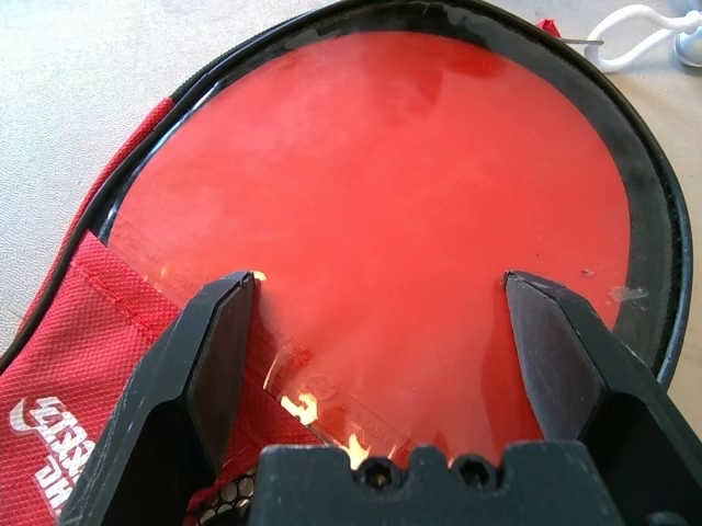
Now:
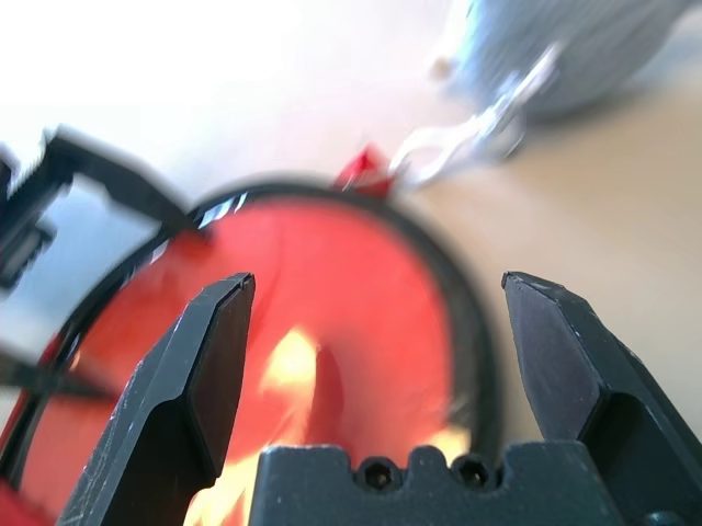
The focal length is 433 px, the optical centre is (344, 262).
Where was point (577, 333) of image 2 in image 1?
on the gripper
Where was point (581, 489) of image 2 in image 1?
on the gripper
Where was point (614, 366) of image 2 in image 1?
on the gripper
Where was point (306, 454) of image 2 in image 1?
on the gripper
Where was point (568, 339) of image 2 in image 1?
on the gripper
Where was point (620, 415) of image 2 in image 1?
on the gripper
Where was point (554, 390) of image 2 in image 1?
on the gripper
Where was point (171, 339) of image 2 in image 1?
on the gripper
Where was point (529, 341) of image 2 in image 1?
on the gripper
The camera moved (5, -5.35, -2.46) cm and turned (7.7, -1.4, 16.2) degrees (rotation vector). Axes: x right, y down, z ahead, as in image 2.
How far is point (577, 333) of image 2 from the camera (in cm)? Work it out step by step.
Same point in image 1: it moves with the camera, so can't triangulate
Depth ≈ 8.6 cm
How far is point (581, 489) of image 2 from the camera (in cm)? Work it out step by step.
Same point in image 1: it moves with the camera, so can't triangulate
Depth ≈ 5.6 cm
